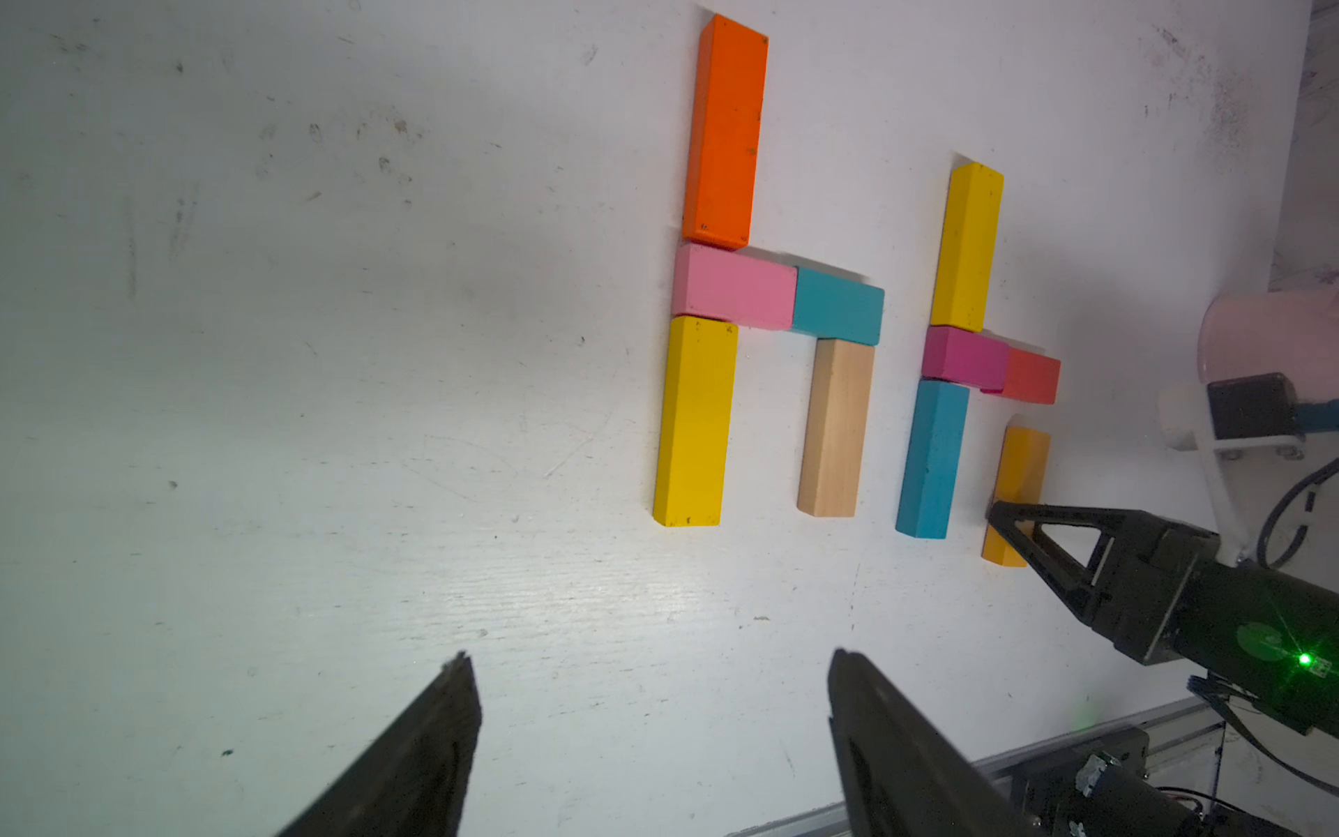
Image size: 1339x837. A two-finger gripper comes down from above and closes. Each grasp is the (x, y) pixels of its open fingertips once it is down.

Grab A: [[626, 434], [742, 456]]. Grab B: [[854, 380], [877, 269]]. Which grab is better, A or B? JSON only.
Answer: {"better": "A", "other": "finger_hits_object"}

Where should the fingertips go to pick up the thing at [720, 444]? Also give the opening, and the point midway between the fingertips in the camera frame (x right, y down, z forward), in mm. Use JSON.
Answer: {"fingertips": [[769, 370], [818, 243]], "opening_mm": 67, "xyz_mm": [67, -51, 240]}

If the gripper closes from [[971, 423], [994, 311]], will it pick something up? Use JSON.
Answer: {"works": true}

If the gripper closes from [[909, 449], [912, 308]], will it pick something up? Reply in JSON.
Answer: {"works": false, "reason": "slips"}

